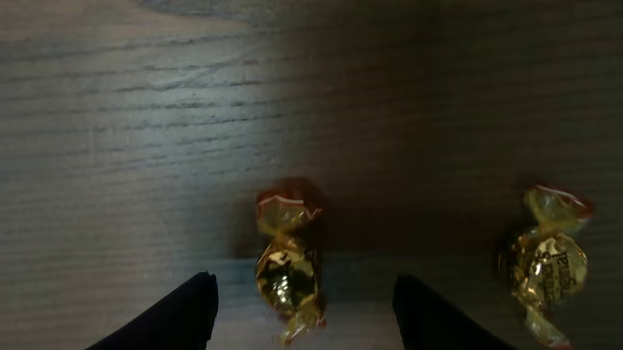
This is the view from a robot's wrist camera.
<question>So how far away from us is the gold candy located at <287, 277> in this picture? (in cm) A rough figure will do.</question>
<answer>10</answer>
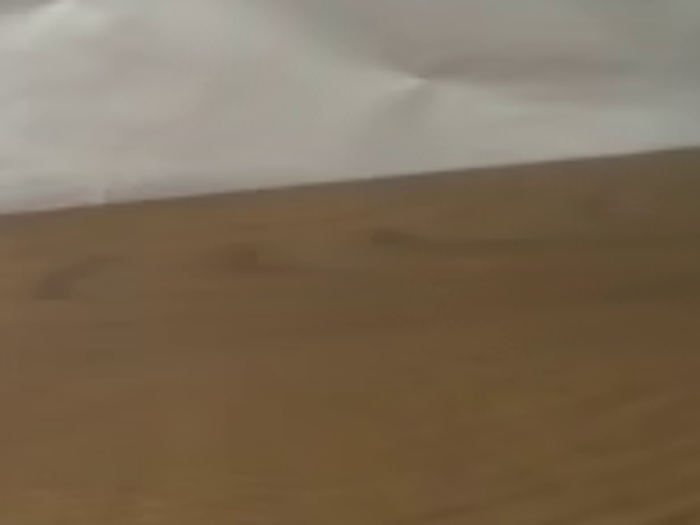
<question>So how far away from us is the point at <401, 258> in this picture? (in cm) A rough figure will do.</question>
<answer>56</answer>
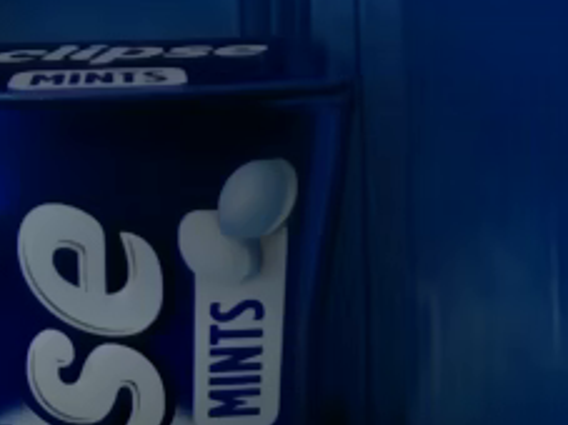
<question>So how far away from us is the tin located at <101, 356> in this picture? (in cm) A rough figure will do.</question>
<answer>6</answer>
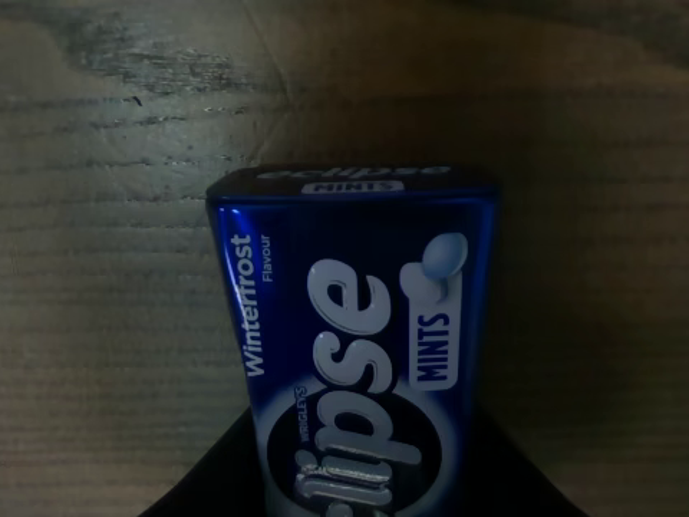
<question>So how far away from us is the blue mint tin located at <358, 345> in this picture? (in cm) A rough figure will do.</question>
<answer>6</answer>
